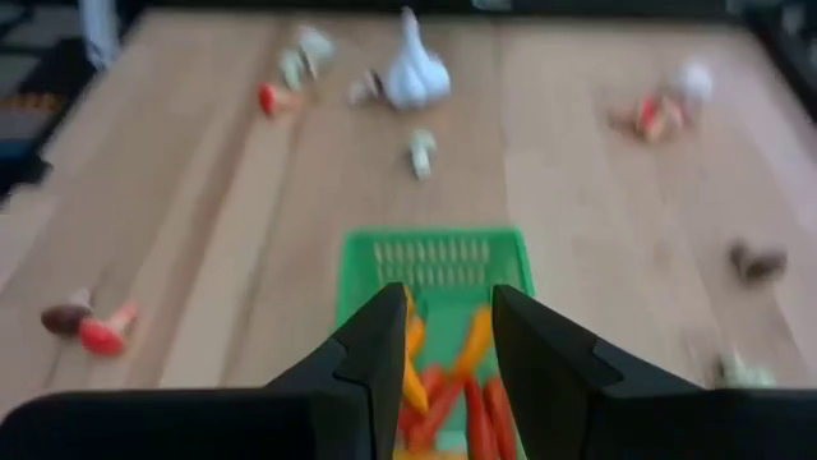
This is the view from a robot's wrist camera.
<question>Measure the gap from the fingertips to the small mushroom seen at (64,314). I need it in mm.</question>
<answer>285</answer>
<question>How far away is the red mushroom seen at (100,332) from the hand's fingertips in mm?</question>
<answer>257</answer>
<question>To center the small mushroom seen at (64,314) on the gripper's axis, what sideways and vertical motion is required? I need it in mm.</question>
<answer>236 left, then 87 down</answer>
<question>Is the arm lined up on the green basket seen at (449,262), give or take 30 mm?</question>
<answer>no</answer>
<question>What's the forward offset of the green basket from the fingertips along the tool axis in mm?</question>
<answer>158</answer>
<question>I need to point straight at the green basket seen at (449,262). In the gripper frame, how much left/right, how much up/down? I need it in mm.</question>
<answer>14 right, then 61 down</answer>
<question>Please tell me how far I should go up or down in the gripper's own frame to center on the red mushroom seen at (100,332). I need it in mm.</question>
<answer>93 down</answer>
